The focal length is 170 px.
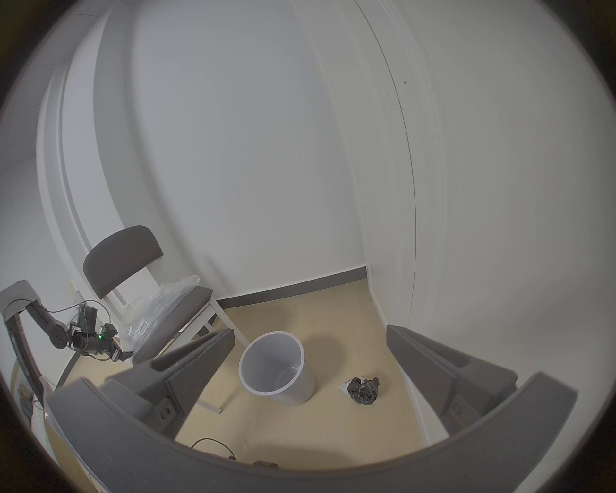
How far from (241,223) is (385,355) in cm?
92.5

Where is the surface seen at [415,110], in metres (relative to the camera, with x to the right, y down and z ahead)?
(0.119, -0.150, 0.130)

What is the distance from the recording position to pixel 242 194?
78.0cm

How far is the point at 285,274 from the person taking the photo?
99.2cm

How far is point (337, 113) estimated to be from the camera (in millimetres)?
408

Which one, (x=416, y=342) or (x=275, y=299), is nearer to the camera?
(x=416, y=342)

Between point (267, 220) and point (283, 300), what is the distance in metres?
0.533

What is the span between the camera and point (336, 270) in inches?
38.71

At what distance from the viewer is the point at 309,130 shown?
0.651 metres

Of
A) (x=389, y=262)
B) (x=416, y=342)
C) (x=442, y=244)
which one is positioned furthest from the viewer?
(x=389, y=262)

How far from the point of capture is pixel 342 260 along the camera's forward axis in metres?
0.953

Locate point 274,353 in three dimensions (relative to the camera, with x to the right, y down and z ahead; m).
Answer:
(-0.133, 0.417, 0.578)

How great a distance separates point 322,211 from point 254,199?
34.8cm

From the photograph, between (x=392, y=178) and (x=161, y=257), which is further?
(x=161, y=257)

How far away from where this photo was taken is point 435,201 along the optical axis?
0.162m

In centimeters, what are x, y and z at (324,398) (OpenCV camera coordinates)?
(5.9, 56.5, 48.4)

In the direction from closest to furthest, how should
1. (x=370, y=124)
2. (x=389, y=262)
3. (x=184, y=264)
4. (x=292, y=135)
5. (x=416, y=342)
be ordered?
1. (x=416, y=342)
2. (x=370, y=124)
3. (x=389, y=262)
4. (x=292, y=135)
5. (x=184, y=264)

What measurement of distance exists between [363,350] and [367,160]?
0.701 m

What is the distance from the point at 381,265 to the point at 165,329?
0.717 meters

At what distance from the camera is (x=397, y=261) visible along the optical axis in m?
0.334

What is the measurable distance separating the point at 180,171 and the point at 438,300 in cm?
112.8

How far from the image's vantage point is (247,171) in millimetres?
729
